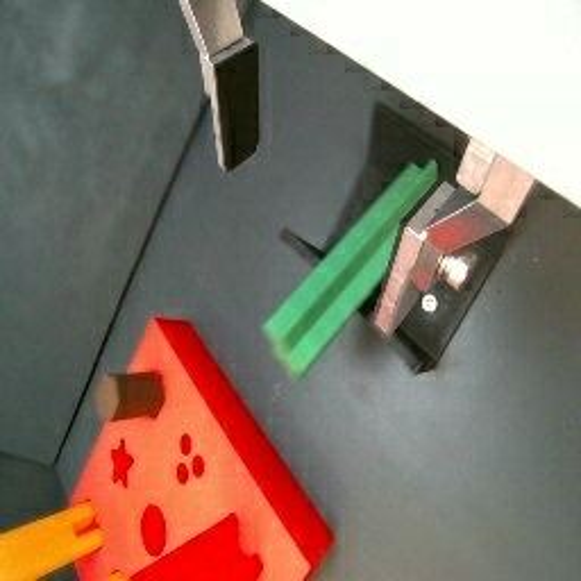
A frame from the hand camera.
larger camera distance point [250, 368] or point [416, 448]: point [250, 368]
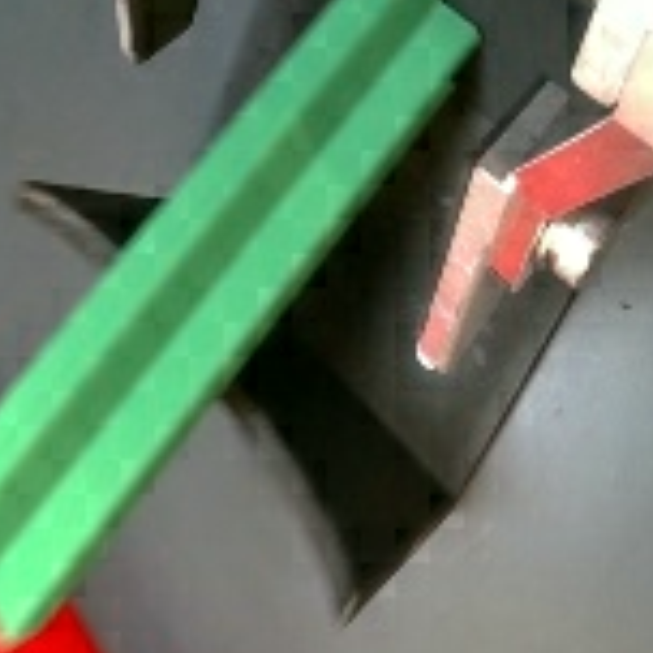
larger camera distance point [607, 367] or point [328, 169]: point [607, 367]
